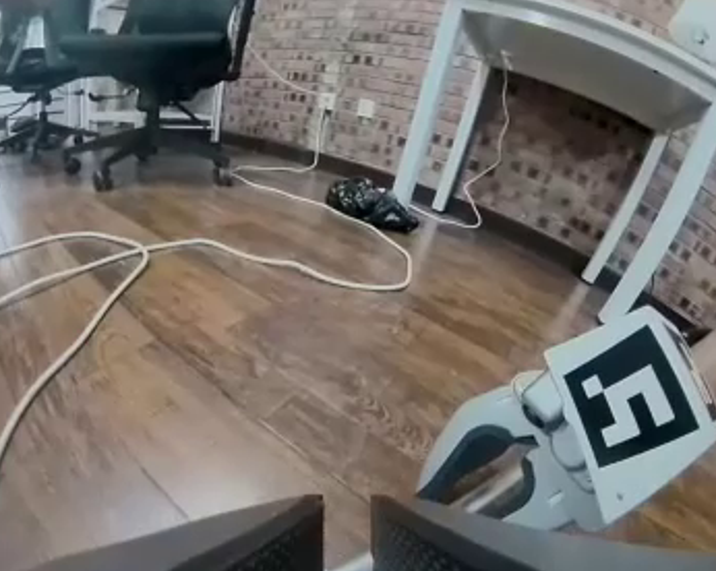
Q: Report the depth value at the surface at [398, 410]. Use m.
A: 0.319m.
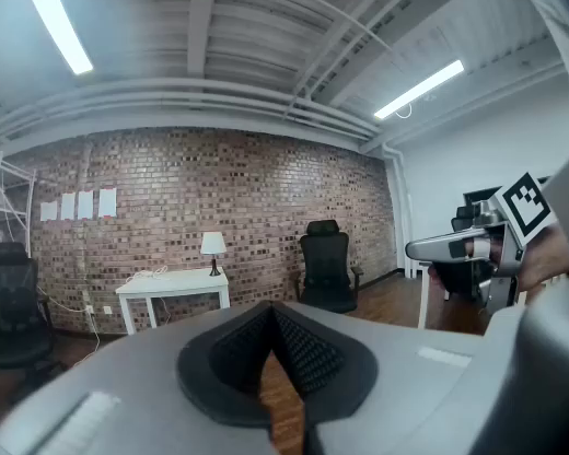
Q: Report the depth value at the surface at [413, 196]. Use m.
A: 2.584m.
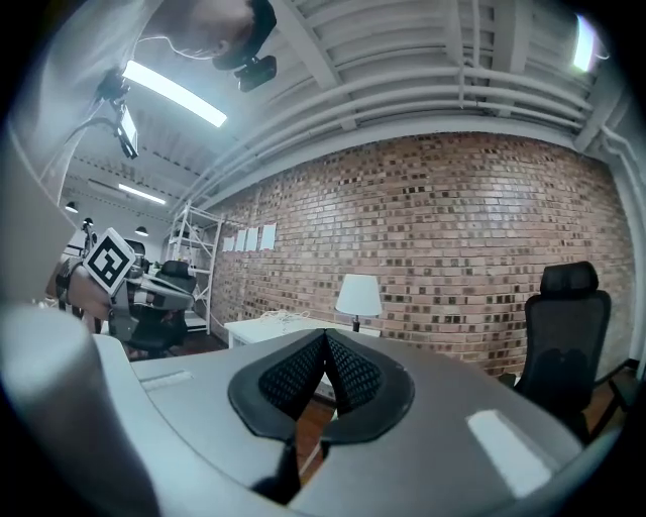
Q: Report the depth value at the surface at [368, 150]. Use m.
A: 1.234m.
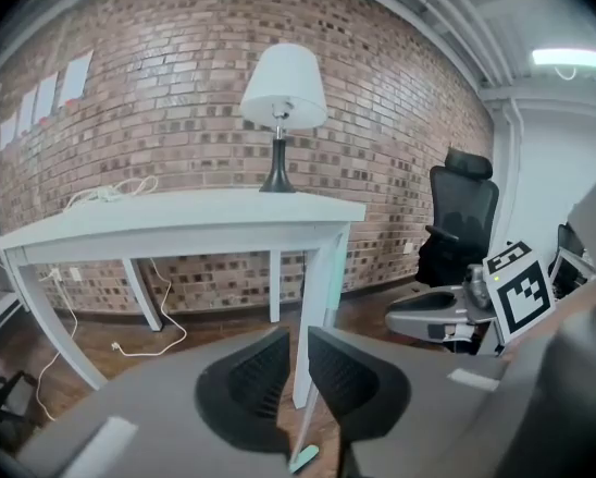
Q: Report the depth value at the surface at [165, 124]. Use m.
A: 0.517m.
